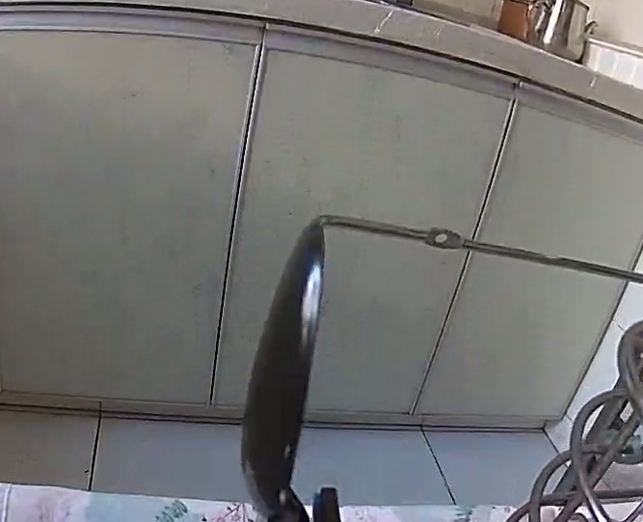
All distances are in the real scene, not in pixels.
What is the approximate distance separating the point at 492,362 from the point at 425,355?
147 mm

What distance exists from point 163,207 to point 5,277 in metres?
0.287

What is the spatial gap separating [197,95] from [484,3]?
896 millimetres

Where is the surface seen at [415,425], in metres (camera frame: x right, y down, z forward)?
(0.196, 0.334, 1.179)

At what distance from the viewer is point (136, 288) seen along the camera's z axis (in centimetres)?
91.7

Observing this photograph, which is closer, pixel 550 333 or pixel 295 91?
pixel 295 91

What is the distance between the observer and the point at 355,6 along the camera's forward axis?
77.8cm

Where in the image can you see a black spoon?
(281, 370)

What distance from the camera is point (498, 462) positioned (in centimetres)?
116.2

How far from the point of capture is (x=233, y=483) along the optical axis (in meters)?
0.970

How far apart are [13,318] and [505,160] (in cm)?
85.0

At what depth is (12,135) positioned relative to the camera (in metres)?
0.767

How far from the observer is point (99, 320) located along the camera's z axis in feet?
3.051

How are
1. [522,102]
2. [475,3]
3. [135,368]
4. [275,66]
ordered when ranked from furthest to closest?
[475,3] → [135,368] → [522,102] → [275,66]

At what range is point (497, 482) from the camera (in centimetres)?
111.2

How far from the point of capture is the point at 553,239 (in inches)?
40.08

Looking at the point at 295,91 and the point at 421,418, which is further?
the point at 421,418

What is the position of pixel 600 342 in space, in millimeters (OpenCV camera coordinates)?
(594, 155, 1161)
